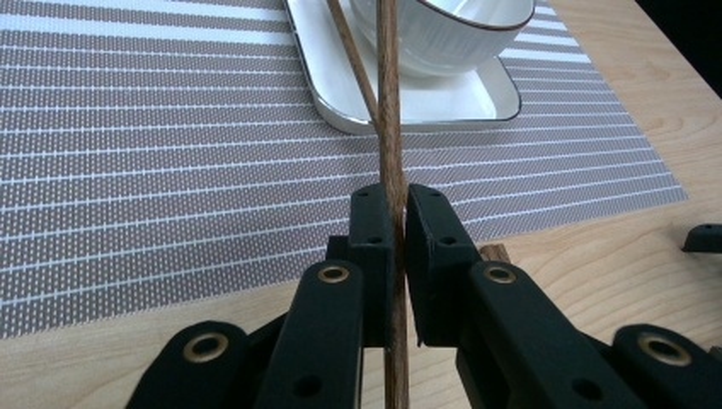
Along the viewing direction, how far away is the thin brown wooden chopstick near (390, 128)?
~10.9 cm
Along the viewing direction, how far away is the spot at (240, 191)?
~17.9 cm
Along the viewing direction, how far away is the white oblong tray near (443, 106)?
~25.0 cm
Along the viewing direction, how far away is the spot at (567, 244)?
~23.0 cm
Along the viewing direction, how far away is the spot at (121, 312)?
~14.0 cm
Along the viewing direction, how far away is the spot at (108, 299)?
~14.1 cm
